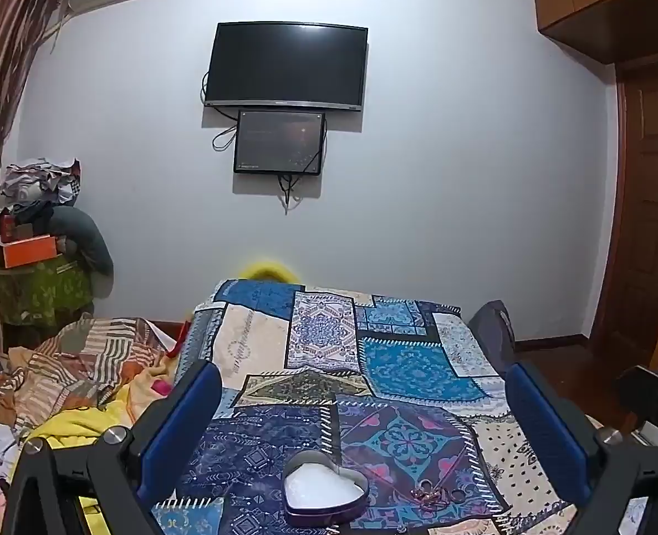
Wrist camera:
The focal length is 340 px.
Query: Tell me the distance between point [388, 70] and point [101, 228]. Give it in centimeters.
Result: 169.7 cm.
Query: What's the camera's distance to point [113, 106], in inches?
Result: 54.8 in.
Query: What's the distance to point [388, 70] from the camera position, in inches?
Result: 57.8 in.
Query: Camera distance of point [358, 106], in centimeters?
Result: 144.1 cm.
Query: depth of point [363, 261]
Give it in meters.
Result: 1.687 m.
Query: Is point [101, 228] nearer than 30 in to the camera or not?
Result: No.
